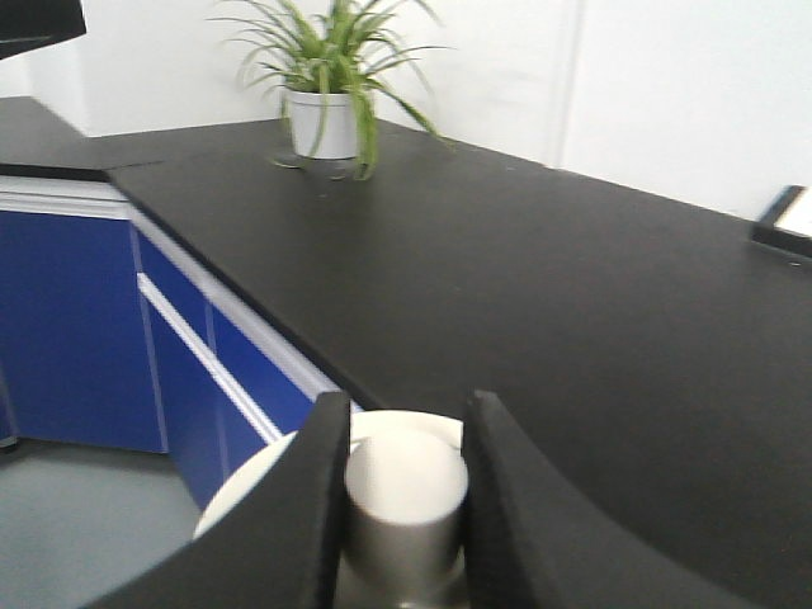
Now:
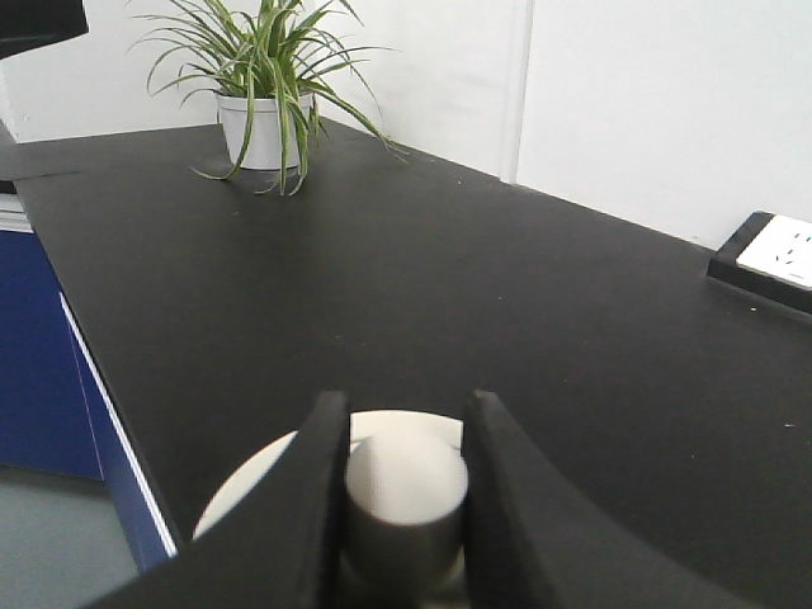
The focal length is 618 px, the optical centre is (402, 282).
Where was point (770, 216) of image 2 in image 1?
[803, 188]
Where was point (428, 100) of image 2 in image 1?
[471, 96]
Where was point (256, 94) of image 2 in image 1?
[329, 89]
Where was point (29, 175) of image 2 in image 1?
[117, 165]
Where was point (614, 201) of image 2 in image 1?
[656, 181]
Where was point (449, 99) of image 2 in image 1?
[493, 95]
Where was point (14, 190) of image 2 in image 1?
[105, 178]
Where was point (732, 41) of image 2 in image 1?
[767, 41]
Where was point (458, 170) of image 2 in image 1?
[504, 158]
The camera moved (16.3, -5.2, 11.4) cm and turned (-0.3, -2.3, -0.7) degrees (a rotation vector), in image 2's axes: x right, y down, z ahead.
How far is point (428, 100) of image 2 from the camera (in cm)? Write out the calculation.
In image 1: (471, 96)
Lens distortion: small
With the camera's turn undone = (471, 96) rotated by (0.3, 2.3, 0.7) degrees = (499, 92)
Parallax in x = 499 - 428 = 71 px
Pixels from centre = 499 - 402 = 97 px
Depth = (focal length * move right - pixels from centre * move ahead) / parallax = (618 * 16.3 - 97 * 11.4) / 71 = (10073.4 - 1105.8) / 71 = 8967.6 / 71 = 126.3 cm
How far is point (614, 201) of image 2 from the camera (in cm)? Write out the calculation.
In image 1: (656, 181)
Lens distortion: small
With the camera's turn undone = (656, 181) rotated by (0.3, 2.3, 0.7) degrees = (687, 179)
Parallax in x = 687 - 614 = 73 px
Pixels from centre = 687 - 402 = 285 px
Depth = (focal length * move right - pixels from centre * move ahead) / parallax = (618 * 16.3 - 285 * 11.4) / 73 = (10073.4 - 3249) / 73 = 6824.4 / 73 = 93.5 cm
